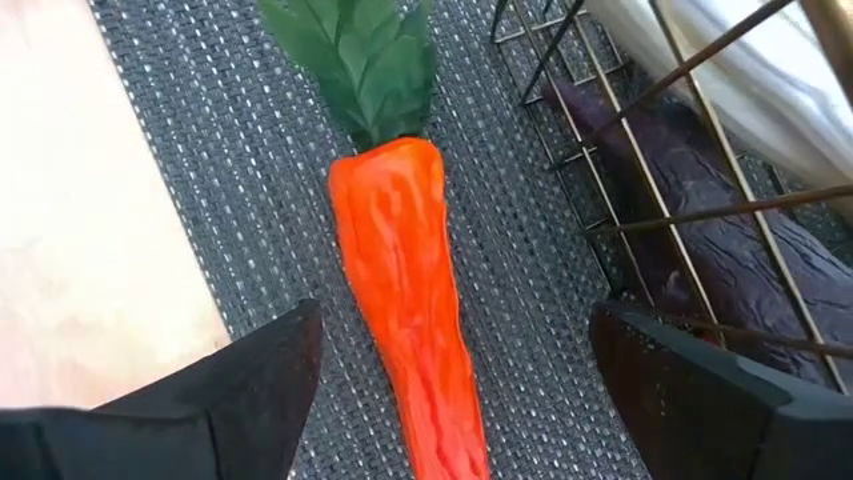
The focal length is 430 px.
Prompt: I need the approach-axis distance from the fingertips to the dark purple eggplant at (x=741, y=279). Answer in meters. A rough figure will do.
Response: About 0.02 m

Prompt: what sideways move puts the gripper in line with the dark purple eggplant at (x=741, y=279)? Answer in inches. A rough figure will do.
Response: Right by 3 in

